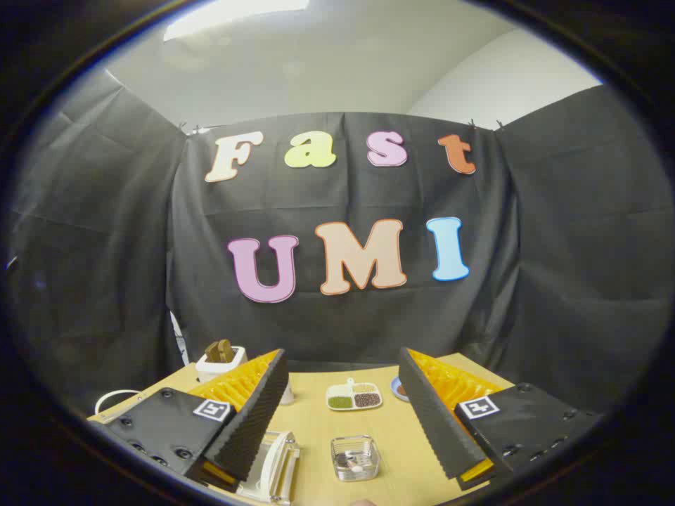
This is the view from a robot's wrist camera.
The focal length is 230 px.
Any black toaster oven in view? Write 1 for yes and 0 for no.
0
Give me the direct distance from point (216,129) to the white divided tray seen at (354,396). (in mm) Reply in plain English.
About 1729 millimetres apart.
